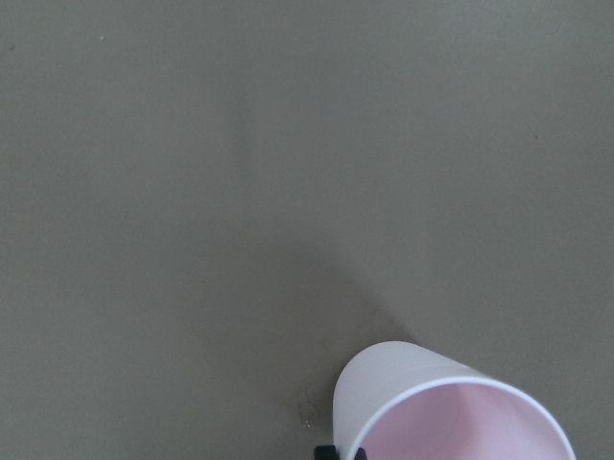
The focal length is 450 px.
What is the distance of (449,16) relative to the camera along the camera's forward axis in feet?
0.713

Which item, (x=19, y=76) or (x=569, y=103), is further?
(x=569, y=103)

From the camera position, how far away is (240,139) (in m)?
0.209

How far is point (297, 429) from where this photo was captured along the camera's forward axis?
0.691ft

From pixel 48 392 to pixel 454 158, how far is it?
218 millimetres

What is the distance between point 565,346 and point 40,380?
9.85 inches

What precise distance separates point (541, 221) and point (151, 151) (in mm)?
191

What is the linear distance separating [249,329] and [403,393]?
0.077 meters

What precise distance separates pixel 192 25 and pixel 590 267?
0.227 m

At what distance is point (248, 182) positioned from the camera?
0.209 meters

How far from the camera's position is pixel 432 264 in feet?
0.710

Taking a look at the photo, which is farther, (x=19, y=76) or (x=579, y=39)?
(x=579, y=39)

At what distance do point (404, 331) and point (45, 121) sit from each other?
193 mm

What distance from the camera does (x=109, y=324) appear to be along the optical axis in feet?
0.668

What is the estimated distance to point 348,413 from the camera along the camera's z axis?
0.584 feet

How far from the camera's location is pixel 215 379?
0.208 m

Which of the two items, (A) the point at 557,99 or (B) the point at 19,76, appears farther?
(A) the point at 557,99

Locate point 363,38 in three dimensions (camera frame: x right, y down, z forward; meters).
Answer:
(0.027, -0.093, 0.214)

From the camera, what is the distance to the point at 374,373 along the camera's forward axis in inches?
7.47

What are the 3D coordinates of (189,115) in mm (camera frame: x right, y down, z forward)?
(-55, -54, 207)

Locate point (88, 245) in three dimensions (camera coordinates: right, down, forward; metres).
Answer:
(-0.100, 0.006, 0.203)
